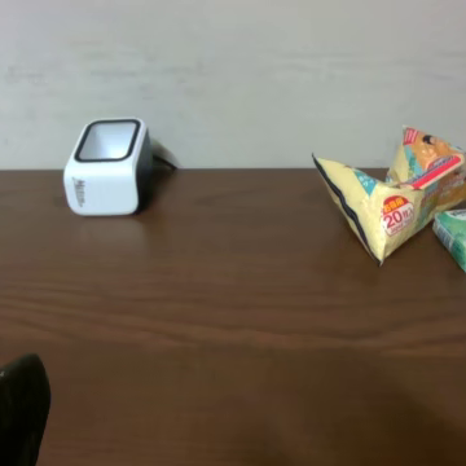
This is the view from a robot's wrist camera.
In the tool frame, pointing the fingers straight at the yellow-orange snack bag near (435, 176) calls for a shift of 18.6 cm right and 5.7 cm down.
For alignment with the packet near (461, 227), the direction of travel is right.
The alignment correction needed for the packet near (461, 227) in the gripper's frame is 20.3 cm right and 9.5 cm down.
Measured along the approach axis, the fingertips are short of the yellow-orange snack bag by 34.6 cm.
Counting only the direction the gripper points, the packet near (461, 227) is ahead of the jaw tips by 30.5 cm.
